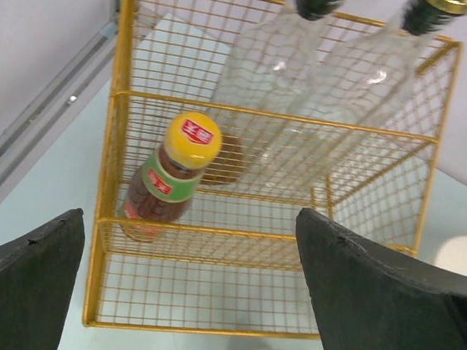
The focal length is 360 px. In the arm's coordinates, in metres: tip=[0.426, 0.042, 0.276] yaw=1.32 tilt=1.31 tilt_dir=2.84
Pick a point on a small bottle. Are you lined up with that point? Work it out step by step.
Small bottle: at (167, 177)
Where the gripper would land if lowered straight down: (146, 294)
Offset right in the picture ≈ -0.002 m
Offset up in the picture ≈ 0.050 m
Picture right, in the arm's axes = (cos(yaw), sin(yaw)) = (cos(1.32), sin(1.32)) = (0.248, 0.969)
Picture up, in the arm's axes = (-sin(yaw), cos(yaw)) = (-0.969, 0.248)
Move = offset right × picture right + offset up × picture up = -0.002 × (0.248, 0.969) + 0.050 × (-0.969, 0.248) = (-0.049, 0.010) m
Target = tip + move = (0.426, 0.042) + (-0.049, 0.010) = (0.377, 0.052) m
Distance to move = √((-0.049)² + 0.010²) = 0.050 m
Lined up (within 0.02 m)? 0.050 ≥ 0.02, so no
